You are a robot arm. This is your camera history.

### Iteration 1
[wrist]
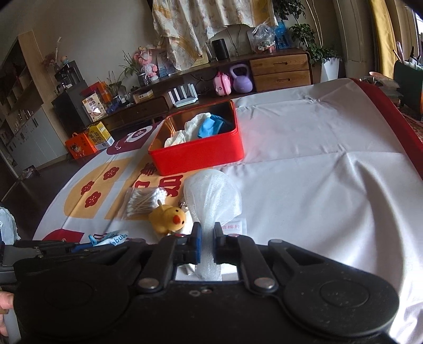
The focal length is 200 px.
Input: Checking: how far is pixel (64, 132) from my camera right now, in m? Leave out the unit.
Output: 2.25
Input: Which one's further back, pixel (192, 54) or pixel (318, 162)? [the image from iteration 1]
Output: pixel (192, 54)

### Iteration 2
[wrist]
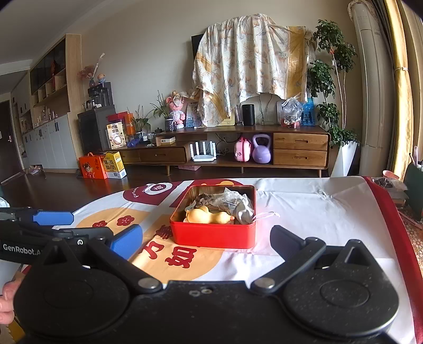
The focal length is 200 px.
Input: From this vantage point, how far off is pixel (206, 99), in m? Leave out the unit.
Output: 1.77
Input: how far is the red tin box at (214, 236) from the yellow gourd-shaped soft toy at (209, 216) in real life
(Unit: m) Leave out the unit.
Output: 0.05
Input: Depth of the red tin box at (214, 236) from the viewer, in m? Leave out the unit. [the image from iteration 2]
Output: 0.38
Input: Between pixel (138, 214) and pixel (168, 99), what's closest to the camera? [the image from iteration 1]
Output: pixel (138, 214)
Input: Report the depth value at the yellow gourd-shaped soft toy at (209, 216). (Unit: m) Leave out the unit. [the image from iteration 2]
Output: 0.42
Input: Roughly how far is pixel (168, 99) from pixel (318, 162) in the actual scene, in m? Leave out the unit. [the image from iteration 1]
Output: 1.71
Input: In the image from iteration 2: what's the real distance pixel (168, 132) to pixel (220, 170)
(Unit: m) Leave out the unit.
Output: 0.66
